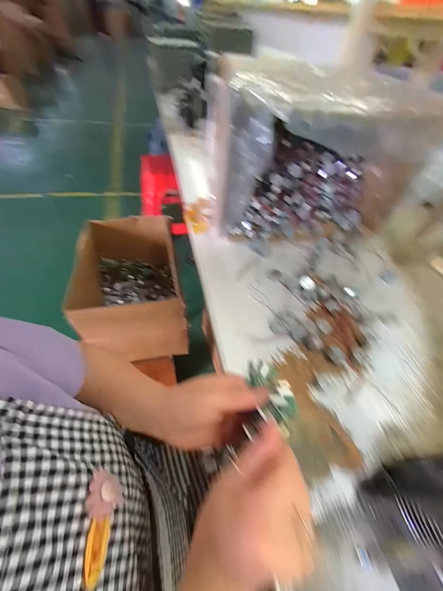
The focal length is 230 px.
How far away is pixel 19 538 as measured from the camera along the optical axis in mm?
144

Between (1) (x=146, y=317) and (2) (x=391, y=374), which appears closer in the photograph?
(2) (x=391, y=374)

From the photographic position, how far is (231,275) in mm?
466

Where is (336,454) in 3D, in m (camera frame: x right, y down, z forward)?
(0.144, 0.198, 0.286)

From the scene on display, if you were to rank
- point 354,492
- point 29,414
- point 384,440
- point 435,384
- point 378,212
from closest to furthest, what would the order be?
point 29,414, point 354,492, point 384,440, point 435,384, point 378,212

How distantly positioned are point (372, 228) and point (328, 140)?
0.905 feet

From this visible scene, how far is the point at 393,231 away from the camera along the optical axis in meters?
0.521

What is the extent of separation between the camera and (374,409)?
1.053 feet

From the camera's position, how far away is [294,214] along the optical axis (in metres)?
0.578

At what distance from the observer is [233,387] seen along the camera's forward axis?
22.2 cm

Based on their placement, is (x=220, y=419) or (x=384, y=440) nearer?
(x=220, y=419)

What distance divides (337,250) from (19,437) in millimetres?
574

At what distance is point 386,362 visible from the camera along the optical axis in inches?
14.64

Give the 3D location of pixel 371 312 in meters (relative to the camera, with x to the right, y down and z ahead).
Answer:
(0.275, 0.031, 0.419)

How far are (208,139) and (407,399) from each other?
3.929ft

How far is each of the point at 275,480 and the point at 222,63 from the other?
53.71 inches

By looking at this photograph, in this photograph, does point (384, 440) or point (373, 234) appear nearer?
point (384, 440)

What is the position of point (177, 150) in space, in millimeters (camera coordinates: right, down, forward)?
(-234, -767, 1214)

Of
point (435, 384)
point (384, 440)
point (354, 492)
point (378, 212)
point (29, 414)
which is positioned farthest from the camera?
point (378, 212)

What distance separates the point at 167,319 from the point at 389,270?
20.40 inches

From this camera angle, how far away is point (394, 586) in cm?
23.5

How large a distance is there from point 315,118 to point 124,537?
512mm

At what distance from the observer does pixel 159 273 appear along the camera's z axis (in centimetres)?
83.3
